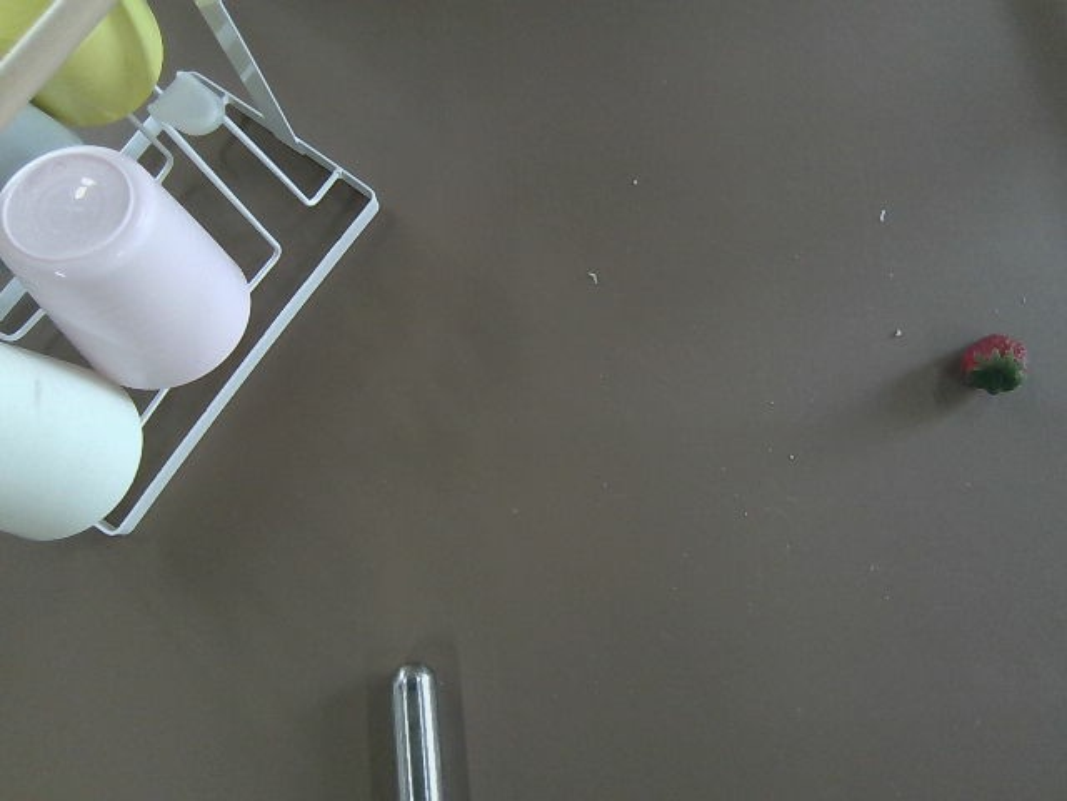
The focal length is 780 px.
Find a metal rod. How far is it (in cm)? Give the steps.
Pixel: (412, 685)
Endpoints: (396, 734), (437, 731)
Size in pixels = √((437 − 396)² + (734 − 731)²) = 41 px
Real size ≈ 2.1 cm
Depth = focal length × real size ÷ size in pixels = 780 × 2.1 ÷ 41 = 40.0 cm
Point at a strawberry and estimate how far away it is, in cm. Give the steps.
Pixel: (994, 362)
Endpoints: (995, 334), (995, 392)
Size in pixels = 392 − 334 = 58 px
Real size ≈ 3.2 cm
Depth = focal length × real size ÷ size in pixels = 780 × 3.2 ÷ 58 = 43.0 cm
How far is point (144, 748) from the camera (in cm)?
38.9
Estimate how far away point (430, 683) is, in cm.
38.8
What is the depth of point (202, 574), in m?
0.405
